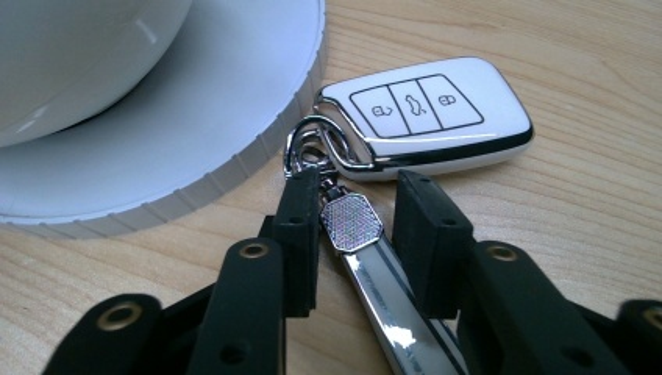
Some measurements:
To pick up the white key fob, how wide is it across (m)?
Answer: 0.038 m.
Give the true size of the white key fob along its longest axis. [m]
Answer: 0.065 m.
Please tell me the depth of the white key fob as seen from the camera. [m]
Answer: 0.106 m.
